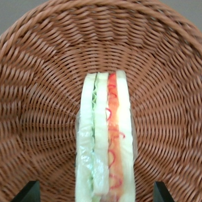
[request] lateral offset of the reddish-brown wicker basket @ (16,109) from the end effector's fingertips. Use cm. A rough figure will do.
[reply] Looks like 11 cm to the left.
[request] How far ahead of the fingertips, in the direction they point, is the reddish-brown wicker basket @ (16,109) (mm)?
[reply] About 91 mm.
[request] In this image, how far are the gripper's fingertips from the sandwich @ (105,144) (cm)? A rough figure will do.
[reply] Distance is 3 cm.
